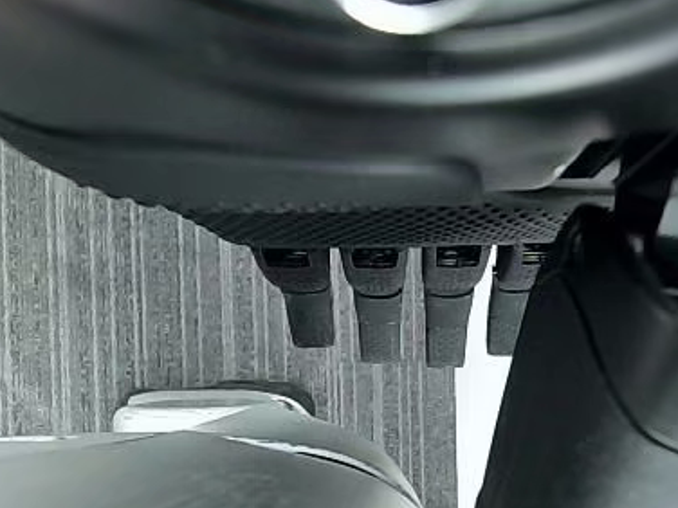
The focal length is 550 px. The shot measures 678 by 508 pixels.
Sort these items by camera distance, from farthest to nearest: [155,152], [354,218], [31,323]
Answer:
1. [31,323]
2. [354,218]
3. [155,152]

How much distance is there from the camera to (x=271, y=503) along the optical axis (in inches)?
3.29

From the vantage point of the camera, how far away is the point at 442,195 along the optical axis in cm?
7.2

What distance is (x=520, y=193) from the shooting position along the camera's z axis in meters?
0.083

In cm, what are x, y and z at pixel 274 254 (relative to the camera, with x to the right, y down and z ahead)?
(-1.5, 0.1, 13.9)

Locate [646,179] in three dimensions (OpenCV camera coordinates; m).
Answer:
(0.034, -0.008, 0.057)

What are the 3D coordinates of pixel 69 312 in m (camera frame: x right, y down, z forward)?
(-0.275, 0.065, 0.615)

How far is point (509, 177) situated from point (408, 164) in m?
0.013

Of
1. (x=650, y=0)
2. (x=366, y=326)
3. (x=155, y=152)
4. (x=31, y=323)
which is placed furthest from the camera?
(x=31, y=323)

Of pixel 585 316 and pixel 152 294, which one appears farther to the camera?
pixel 152 294

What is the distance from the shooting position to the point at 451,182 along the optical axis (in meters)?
0.067

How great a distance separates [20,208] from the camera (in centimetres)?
62.9

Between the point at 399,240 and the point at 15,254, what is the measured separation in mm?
617

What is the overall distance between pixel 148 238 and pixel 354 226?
1.847 ft

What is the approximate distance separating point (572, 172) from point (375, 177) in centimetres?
2.7

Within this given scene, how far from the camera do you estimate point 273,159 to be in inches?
2.58

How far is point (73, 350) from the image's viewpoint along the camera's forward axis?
60.9 centimetres

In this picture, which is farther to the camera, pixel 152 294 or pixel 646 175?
pixel 152 294

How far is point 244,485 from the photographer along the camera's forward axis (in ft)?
0.282

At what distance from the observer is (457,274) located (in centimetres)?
14.3

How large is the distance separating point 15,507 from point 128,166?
0.149 feet

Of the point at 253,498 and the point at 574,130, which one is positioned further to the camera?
the point at 253,498

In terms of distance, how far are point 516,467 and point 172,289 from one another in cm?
58.7
